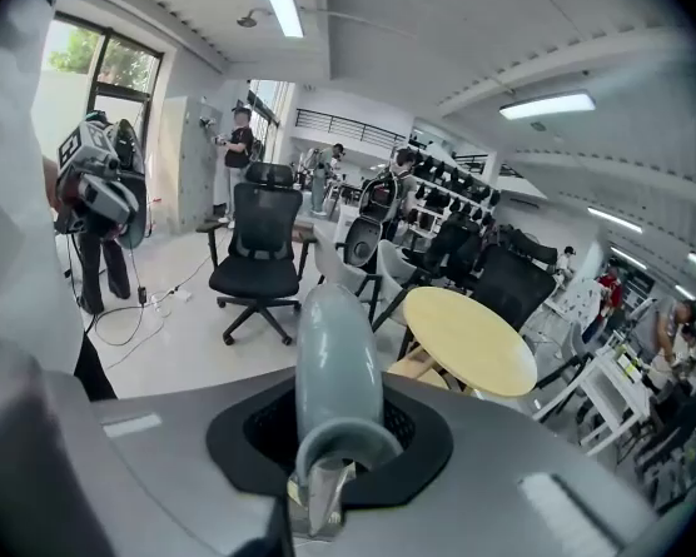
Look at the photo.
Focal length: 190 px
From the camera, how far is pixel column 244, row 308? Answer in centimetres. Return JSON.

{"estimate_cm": 137.4}

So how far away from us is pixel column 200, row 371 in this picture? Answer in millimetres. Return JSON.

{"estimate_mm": 840}

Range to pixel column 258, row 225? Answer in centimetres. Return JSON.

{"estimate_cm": 126.4}

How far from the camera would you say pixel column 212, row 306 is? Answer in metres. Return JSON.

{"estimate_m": 1.279}

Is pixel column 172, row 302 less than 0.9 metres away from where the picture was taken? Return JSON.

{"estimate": false}

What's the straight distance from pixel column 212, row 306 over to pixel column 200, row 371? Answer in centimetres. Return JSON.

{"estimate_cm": 58.9}

